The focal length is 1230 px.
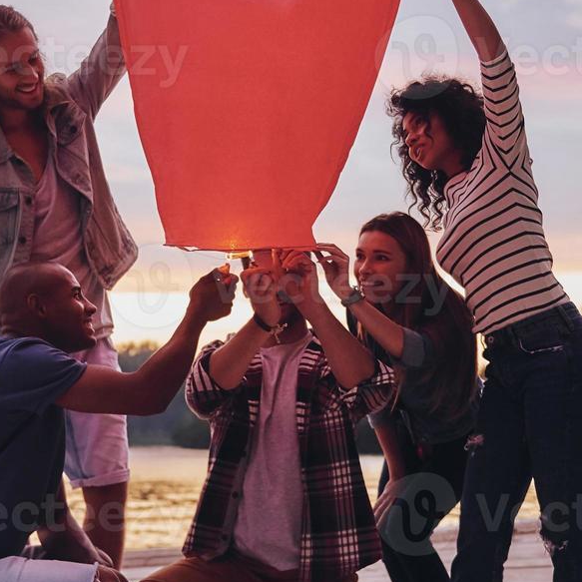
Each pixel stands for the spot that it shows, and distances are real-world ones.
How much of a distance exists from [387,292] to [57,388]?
0.79 m

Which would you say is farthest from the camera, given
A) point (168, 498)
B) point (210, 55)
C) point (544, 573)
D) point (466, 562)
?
point (168, 498)

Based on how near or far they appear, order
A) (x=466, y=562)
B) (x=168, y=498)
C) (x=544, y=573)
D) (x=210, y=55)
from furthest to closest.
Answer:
(x=168, y=498)
(x=544, y=573)
(x=466, y=562)
(x=210, y=55)

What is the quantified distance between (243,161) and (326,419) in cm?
60

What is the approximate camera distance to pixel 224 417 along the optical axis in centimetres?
243

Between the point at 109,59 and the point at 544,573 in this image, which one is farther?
the point at 544,573

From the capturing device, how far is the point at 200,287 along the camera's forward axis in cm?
217

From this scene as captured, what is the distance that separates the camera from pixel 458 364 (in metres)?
2.57

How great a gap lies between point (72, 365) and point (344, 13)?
2.50ft

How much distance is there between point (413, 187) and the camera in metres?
2.68

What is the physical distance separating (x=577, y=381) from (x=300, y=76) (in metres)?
0.80

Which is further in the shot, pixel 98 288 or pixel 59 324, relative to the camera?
pixel 98 288

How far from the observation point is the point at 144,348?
4828 mm

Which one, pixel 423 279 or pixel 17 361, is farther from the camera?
pixel 423 279

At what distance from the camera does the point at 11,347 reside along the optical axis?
2134 mm

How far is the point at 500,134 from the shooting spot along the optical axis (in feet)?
7.71

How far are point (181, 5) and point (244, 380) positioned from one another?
758mm

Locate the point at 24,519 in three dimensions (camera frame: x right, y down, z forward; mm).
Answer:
(-472, 405, 2154)

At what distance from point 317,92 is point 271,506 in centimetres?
84

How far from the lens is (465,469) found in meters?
2.52

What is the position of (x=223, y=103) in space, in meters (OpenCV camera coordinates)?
(-0.11, -0.31, 2.05)

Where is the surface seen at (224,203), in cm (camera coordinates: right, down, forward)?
(-11, -15, 205)

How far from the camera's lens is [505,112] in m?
2.32
